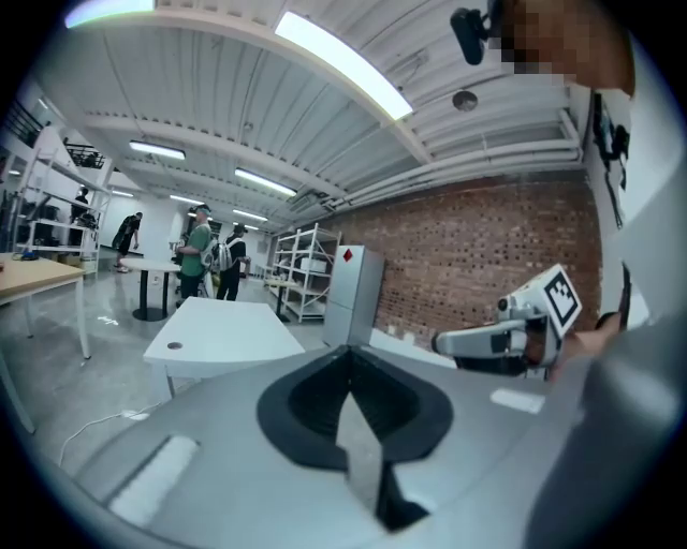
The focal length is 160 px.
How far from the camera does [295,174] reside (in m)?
2.496

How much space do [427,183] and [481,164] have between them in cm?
70.8

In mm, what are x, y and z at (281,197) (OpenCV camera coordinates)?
(-1687, -1903, 3925)

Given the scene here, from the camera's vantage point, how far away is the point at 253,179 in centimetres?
235.4

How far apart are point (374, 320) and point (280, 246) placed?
4089 millimetres

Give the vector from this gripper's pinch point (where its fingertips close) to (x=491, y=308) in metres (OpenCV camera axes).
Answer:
(1.417, 0.329, 1.136)

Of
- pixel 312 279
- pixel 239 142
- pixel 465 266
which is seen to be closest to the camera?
pixel 465 266

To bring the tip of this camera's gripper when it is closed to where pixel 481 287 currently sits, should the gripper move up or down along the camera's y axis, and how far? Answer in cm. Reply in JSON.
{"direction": "down", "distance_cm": 13.5}

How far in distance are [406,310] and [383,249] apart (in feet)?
3.193

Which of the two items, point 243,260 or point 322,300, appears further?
point 322,300

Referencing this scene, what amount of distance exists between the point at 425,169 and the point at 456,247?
37.55 inches

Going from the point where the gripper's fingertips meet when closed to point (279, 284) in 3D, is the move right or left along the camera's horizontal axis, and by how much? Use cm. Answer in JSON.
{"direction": "left", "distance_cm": 115.0}

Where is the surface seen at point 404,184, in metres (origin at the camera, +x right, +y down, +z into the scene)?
(0.786, -1.134, 1.954)

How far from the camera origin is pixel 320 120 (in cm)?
148.7

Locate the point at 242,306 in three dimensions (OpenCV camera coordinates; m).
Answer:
(-0.704, 0.252, 0.979)

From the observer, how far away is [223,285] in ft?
7.310

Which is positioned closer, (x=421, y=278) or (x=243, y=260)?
(x=421, y=278)

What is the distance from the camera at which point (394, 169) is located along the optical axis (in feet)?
7.248

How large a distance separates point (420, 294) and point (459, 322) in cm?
56.5

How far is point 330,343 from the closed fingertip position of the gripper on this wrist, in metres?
2.264

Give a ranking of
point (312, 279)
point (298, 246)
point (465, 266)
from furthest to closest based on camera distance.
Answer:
point (298, 246)
point (312, 279)
point (465, 266)

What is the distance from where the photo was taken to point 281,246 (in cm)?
507.8

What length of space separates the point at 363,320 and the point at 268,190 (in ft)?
12.114

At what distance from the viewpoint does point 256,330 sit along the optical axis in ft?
2.260

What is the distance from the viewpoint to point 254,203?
430.8 cm

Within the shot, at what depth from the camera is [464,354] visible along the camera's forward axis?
0.131 metres

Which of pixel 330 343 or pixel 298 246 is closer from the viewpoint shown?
pixel 330 343
